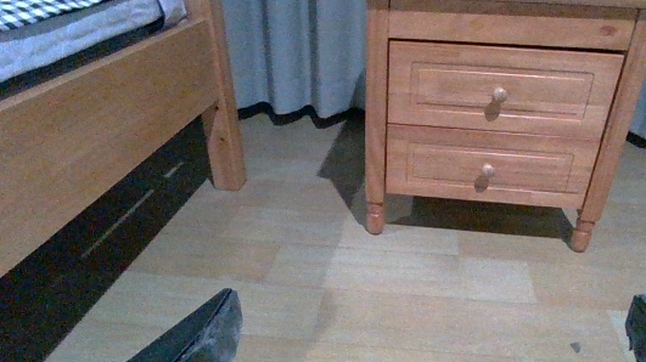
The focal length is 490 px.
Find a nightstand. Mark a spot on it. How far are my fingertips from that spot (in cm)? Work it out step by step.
Where the fingertips would meet: at (431, 310), depth ≈ 10.2 cm
Nightstand: at (506, 68), depth ≈ 76.6 cm
Ahead = object depth - fingertip depth = 76.6 - 10.2 = 66.4 cm
Right of the fingertips ≈ 17.7 cm
Down from the fingertips ≈ -24.3 cm
Total distance = sqrt(ahead^2 + right^2 + down^2) = sqrt(66.4^2 + 17.7^2 + (-24.3)^2) = 72.9 cm
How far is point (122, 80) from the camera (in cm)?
66.7
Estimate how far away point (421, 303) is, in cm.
81.6
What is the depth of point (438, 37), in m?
0.747
